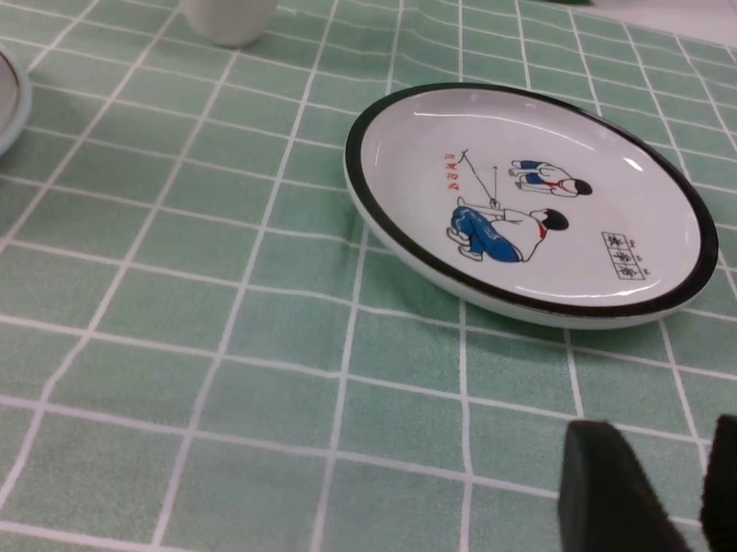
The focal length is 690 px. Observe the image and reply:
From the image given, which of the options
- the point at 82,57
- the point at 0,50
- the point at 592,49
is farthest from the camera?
the point at 592,49

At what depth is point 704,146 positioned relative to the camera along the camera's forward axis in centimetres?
46.1

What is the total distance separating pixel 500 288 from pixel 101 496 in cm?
16.6

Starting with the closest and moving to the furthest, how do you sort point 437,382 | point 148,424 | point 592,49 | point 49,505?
point 49,505, point 148,424, point 437,382, point 592,49

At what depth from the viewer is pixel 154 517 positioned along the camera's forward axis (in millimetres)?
218

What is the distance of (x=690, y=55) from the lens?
0.57 m

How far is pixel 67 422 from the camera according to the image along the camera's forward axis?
23.7 cm

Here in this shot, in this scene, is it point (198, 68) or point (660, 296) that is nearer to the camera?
point (660, 296)

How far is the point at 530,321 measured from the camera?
307mm

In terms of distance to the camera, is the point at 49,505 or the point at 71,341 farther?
the point at 71,341

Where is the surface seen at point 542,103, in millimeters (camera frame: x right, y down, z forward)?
(105, -105, 417)

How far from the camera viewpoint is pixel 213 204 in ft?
1.09

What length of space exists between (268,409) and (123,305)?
2.91 inches

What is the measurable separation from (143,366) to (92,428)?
0.096 feet

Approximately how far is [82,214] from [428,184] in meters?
0.17

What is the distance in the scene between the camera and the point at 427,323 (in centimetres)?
29.7

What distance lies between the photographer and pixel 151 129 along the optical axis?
36.7cm

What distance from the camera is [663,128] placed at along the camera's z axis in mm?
469

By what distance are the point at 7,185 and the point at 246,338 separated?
0.13 m

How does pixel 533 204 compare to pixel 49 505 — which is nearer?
pixel 49 505

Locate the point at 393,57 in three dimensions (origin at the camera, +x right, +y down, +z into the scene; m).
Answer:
(0.017, -0.148, 0.474)

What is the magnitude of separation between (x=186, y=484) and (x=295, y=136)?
0.701 feet

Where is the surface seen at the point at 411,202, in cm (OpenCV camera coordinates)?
(2.2, -3.7, 34.8)
